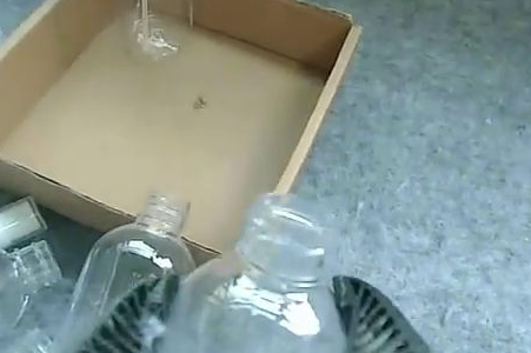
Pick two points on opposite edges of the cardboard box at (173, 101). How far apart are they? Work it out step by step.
Actual span ≈ 15.4 cm
Edges: (14, 32), (304, 158)
Span in the image = √((304 - 14)² + (158 - 32)²) = 316 px
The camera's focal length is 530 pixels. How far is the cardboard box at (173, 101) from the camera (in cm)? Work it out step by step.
Depth = focal length · actual span / span in the image = 530 · 15.4 / 316 = 25.8 cm
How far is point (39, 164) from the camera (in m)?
0.27
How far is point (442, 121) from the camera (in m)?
0.31
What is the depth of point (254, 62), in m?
0.32
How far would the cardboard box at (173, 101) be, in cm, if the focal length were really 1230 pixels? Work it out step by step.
Depth = focal length · actual span / span in the image = 1230 · 15.4 / 316 = 59.9 cm
